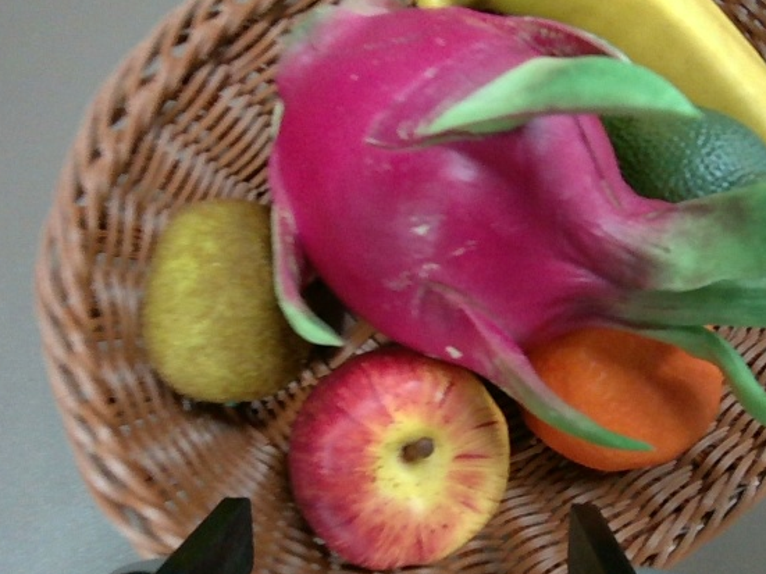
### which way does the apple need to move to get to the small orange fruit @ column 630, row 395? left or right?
Right.

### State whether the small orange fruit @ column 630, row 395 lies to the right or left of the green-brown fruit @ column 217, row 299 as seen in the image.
Right.

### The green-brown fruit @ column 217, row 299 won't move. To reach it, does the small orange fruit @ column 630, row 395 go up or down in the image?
Up.

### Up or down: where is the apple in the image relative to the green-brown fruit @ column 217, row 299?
Down.

